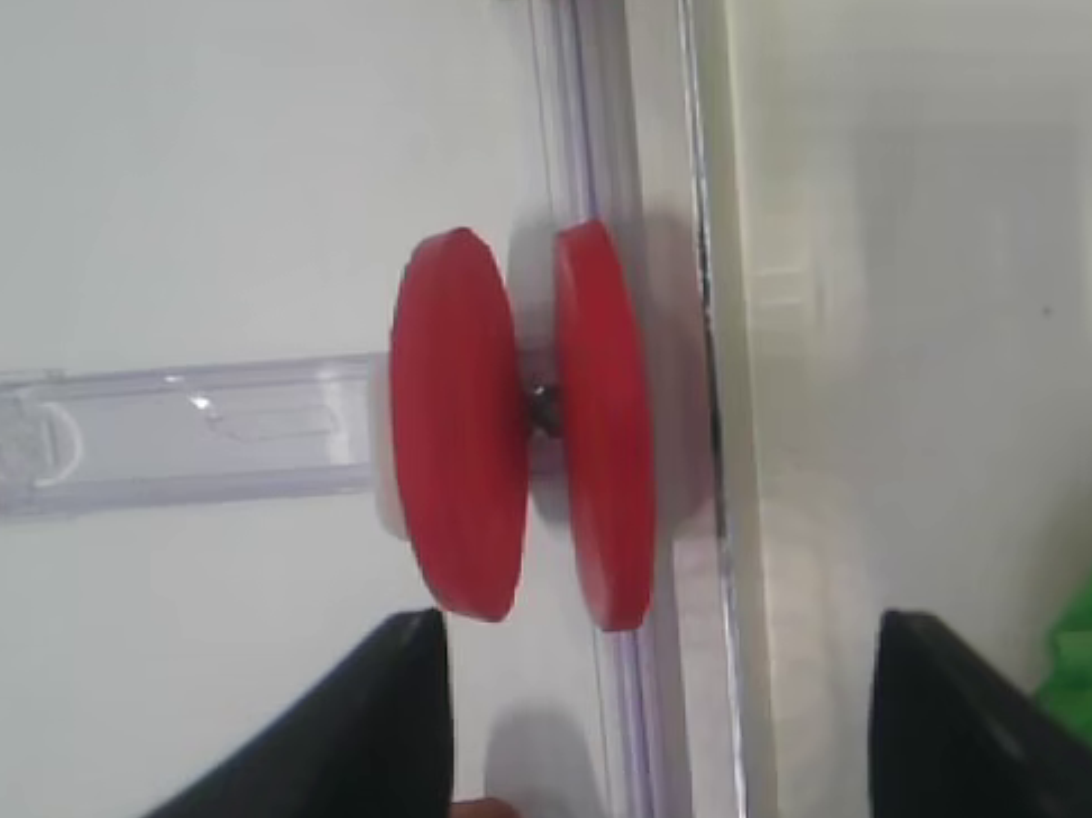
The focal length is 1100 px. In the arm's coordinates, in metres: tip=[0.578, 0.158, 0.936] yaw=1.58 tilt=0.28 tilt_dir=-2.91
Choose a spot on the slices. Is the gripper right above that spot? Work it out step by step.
Slices: at (522, 423)
Going straight down, the gripper lands at: (690, 454)
Error right in the image ≈ -0.039 m
Error up in the image ≈ 0.009 m
Image right, in the arm's axes = (cos(yaw), sin(yaw)) = (cos(1.58), sin(1.58)) = (-0.009, 1.000)
Image up, in the arm's axes = (-sin(yaw), cos(yaw)) = (-1.000, -0.009)
Move = error right × image right + error up × image up = -0.039 × (-0.009, 1.000) + 0.009 × (-1.000, -0.009) = (-0.009, -0.039) m
New position = tip + move = (0.578, 0.158) + (-0.009, -0.039) = (0.569, 0.119) m
Length of the move = √((-0.009)² + (-0.039)²) = 0.040 m
Lined up (within 0.02 m)? 0.040 ≥ 0.02, so no
